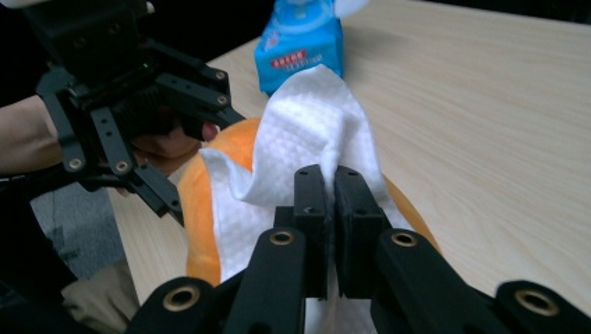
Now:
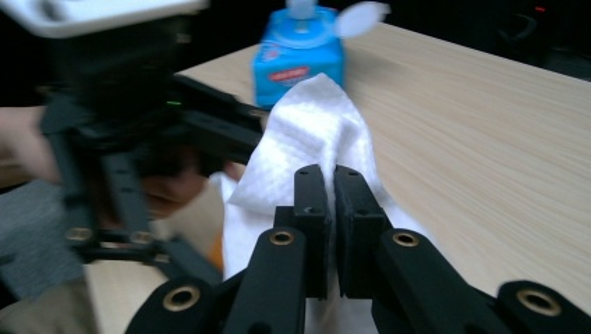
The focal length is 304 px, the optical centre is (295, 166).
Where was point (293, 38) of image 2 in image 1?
[292, 24]
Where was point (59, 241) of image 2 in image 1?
[112, 237]
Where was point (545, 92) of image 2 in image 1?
[557, 45]
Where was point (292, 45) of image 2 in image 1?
[290, 31]
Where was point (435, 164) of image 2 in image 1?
[432, 130]
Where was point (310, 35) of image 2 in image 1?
[308, 19]
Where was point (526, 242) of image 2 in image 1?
[518, 196]
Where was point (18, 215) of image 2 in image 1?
[77, 215]
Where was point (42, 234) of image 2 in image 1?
[98, 231]
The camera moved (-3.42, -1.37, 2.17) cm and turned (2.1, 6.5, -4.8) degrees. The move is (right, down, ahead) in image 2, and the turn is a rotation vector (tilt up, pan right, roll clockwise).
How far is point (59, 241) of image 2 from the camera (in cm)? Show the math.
In image 1: (112, 237)
Lens distortion: small
Without the rotation = (112, 237) rotated by (-2.1, -6.5, 4.8) degrees = (53, 237)
Parallax in x = 53 - 59 = -6 px, too small to triangulate
Depth ≈ 107.3 cm
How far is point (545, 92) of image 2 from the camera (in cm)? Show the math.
In image 1: (557, 45)
Lens distortion: small
Without the rotation = (557, 45) rotated by (-2.1, -6.5, 4.8) degrees = (507, 86)
Parallax in x = 507 - 545 = -38 px
Pixels from centre = 507 - 295 = 212 px
Depth = (focal length × move right - pixels from centre × move ahead) / parallax = (304 × (-3.42) - 212 × 2.17) / (-38) = (-1039.68 - 460.04) / (-38) = -1499.72 / (-38) = 39.5 cm
